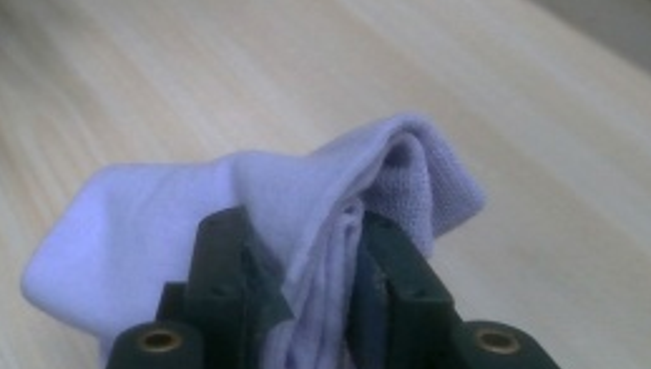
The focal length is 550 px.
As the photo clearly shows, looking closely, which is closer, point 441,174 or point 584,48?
point 441,174

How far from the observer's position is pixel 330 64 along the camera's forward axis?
21.2 centimetres

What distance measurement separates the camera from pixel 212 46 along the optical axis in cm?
21.6

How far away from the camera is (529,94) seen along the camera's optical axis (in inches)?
8.04

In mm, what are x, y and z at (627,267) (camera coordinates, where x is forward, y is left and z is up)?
(174, -88, -25)

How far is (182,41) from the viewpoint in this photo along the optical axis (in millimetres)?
218

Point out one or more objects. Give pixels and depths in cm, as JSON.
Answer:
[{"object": "bunched lilac fabric sock", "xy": [277, 227], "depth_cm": 8.9}]

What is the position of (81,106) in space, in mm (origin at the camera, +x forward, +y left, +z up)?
(202, 94, 31)

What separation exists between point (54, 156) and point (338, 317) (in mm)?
148

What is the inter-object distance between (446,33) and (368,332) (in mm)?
161

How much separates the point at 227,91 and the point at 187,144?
0.027 metres

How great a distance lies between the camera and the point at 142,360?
0.061 m

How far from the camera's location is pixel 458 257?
6.88 inches

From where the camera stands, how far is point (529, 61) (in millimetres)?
211

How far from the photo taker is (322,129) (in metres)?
0.197

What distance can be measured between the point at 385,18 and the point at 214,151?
8.7cm

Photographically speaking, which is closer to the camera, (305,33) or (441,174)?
(441,174)

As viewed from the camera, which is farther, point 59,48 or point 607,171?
point 59,48
